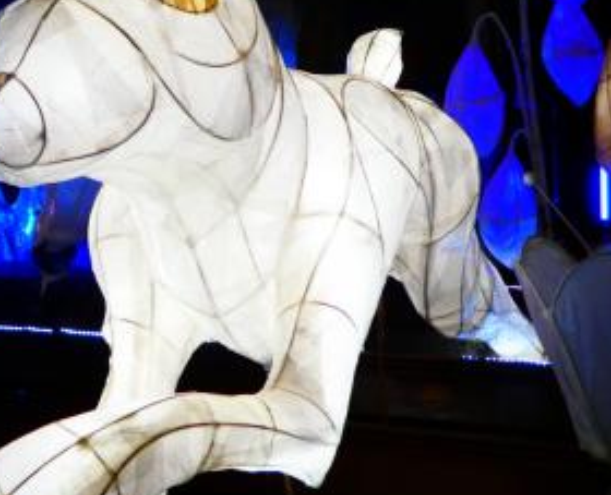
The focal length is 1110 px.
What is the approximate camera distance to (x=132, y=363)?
45.7 inches

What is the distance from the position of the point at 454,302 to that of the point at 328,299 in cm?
58

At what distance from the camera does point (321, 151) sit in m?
1.14

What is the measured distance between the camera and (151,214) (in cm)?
109

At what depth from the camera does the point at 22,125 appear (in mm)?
846

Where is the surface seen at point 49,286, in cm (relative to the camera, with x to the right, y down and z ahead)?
(-61, 10, 262)

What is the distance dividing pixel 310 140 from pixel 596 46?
1826 millimetres

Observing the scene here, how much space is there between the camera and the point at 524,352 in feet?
5.96

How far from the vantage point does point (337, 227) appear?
110 cm

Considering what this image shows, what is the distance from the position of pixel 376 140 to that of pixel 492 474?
2.06 feet

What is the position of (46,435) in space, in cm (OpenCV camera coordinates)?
(-20, 15, 87)

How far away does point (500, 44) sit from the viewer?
3647 millimetres

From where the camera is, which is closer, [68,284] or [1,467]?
[1,467]

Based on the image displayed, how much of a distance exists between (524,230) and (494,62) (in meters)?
1.42

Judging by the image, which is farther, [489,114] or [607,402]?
[489,114]

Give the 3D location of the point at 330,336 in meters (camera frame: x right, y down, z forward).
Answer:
(0.02, 0.08, 1.06)

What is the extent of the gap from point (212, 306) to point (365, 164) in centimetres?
22

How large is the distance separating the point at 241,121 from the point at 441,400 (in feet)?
3.38

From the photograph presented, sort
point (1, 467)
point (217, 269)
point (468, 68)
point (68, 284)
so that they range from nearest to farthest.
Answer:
1. point (1, 467)
2. point (217, 269)
3. point (468, 68)
4. point (68, 284)

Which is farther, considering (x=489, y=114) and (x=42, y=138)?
(x=489, y=114)

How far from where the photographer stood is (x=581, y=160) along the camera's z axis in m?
3.51

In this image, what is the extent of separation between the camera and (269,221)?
3.62ft

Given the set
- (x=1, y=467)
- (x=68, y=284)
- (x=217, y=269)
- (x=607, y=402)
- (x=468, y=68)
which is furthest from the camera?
(x=68, y=284)
